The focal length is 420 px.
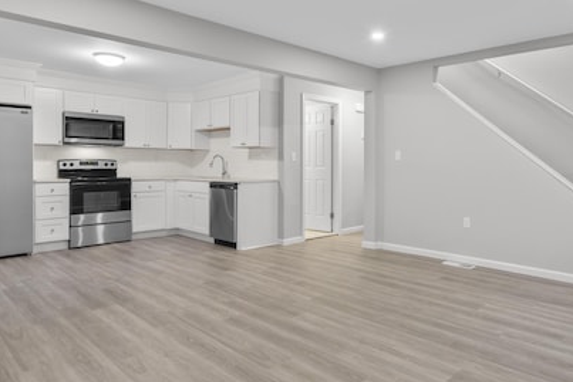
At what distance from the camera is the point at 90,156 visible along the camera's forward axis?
267 inches

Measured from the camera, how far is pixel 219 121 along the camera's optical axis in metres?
6.63

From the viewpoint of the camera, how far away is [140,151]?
7282 millimetres

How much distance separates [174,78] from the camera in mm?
6344

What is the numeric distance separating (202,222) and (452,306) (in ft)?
13.4

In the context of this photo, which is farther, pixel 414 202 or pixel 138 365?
pixel 414 202

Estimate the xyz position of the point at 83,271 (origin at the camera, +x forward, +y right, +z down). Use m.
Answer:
(4.84, -2.14, 0.85)

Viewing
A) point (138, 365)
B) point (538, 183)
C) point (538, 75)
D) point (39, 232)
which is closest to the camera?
point (138, 365)

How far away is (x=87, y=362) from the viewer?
8.69 ft

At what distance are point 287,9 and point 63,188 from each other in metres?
4.29

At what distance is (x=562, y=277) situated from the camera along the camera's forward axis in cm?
380

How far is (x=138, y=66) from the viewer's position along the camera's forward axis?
5.50 metres

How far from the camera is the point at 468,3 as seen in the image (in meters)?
3.06

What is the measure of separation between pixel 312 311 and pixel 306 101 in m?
3.93

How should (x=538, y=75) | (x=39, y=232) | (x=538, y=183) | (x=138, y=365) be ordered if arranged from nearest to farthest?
(x=138, y=365), (x=538, y=183), (x=538, y=75), (x=39, y=232)

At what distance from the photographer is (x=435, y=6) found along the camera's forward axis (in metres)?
3.16

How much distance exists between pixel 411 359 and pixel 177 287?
2.41 meters

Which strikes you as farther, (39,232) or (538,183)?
(39,232)

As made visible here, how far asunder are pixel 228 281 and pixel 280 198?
198cm

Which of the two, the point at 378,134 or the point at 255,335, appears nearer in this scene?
the point at 255,335

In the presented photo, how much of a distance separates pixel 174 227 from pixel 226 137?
171cm

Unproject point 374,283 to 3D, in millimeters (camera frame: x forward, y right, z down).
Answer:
(3986, 860, 882)

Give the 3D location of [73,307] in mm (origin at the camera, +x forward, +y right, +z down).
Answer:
(3653, -1678, 922)
